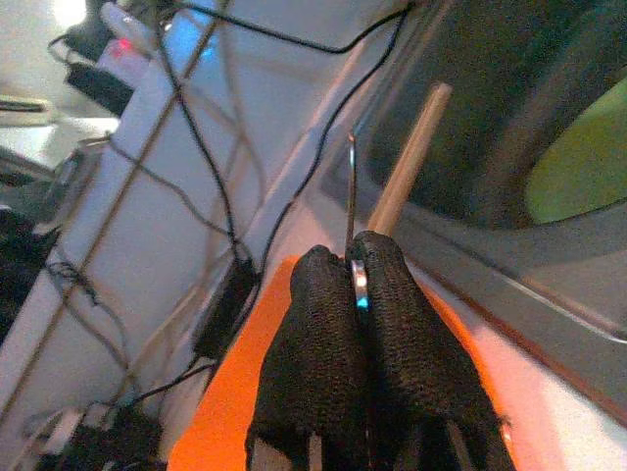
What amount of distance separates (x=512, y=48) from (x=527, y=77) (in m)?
0.037

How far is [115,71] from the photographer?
1.608ft

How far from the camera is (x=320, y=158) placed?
20.29 inches

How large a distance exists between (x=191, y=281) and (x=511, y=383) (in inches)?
17.98

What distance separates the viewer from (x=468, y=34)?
429 millimetres

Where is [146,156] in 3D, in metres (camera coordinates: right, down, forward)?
(-0.205, -0.098, 0.470)

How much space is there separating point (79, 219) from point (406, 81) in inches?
16.28

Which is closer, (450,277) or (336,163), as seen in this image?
(450,277)

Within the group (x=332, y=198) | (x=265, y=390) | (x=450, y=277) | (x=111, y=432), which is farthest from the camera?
(x=111, y=432)

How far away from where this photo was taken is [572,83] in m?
0.437

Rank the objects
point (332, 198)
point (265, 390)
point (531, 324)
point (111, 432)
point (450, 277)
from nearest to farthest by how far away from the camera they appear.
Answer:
point (265, 390)
point (531, 324)
point (450, 277)
point (332, 198)
point (111, 432)

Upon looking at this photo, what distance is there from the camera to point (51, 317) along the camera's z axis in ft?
1.667

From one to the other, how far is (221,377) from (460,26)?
0.424 m

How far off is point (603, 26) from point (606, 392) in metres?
0.475

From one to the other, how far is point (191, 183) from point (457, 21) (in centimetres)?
35.7

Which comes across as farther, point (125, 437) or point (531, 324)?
point (125, 437)

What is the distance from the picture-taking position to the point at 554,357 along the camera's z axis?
14.0 centimetres

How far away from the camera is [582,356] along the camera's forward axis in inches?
5.23

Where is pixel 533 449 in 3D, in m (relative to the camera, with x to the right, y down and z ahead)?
(0.073, 0.071, 0.132)

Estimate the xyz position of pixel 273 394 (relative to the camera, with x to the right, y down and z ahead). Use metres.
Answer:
(-0.007, 0.024, 0.061)

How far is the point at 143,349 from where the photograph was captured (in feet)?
1.816

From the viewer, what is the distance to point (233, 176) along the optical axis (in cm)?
50.6

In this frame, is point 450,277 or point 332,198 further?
point 332,198
